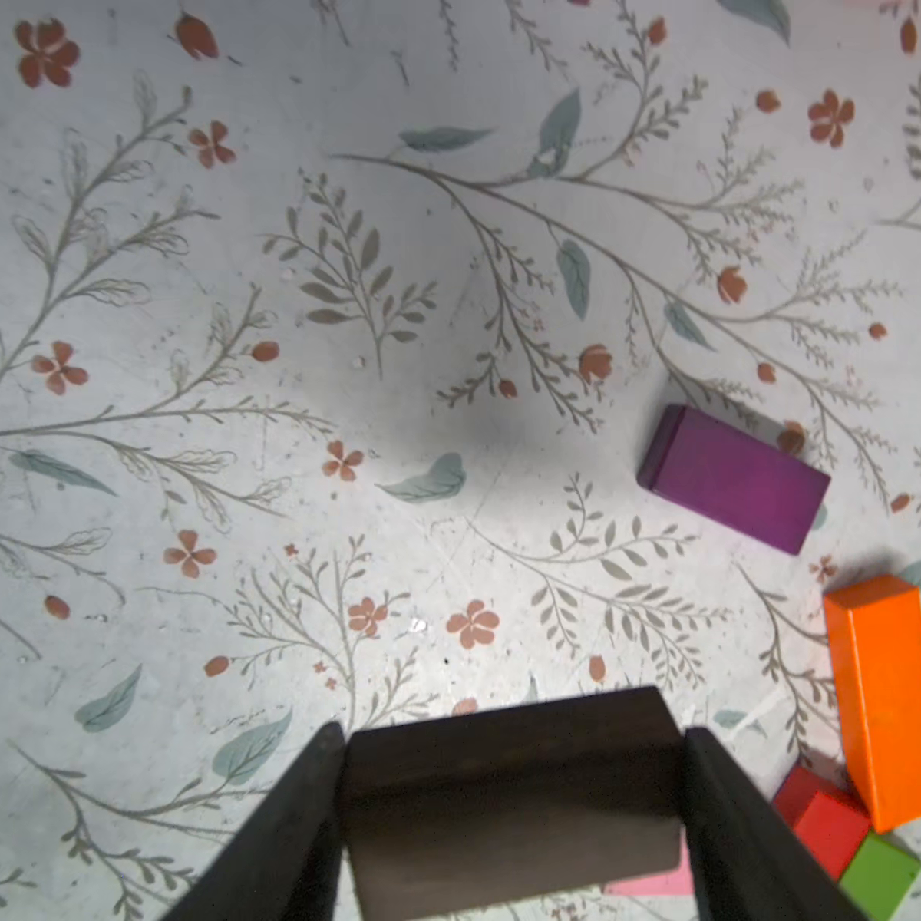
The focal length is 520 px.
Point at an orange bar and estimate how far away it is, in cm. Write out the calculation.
Position in the image: (874, 612)
Endpoints: (869, 580), (900, 824)
Size in pixels = sqrt((900 - 869)**2 + (824 - 580)**2) = 246 px
Real size ~ 9.1 cm
Depth = focal length * real size / size in pixels = 520 * 9.1 / 246 = 19.2 cm
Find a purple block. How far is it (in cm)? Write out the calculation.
Position in the image: (711, 468)
Endpoints: (653, 441), (816, 514)
Size in pixels = sqrt((816 - 653)**2 + (514 - 441)**2) = 179 px
Real size ~ 6.1 cm
Depth = focal length * real size / size in pixels = 520 * 6.1 / 179 = 17.7 cm
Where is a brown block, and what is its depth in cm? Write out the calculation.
Position in the image: (496, 807)
Endpoints: (343, 833), (679, 779)
Size in pixels = sqrt((679 - 343)**2 + (833 - 779)**2) = 340 px
Real size ~ 5.8 cm
Depth = focal length * real size / size in pixels = 520 * 5.8 / 340 = 8.9 cm
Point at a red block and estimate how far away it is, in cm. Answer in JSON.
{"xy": [828, 820], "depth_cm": 19.4}
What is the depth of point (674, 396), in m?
0.178
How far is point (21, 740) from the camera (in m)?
0.164
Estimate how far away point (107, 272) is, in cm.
15.0
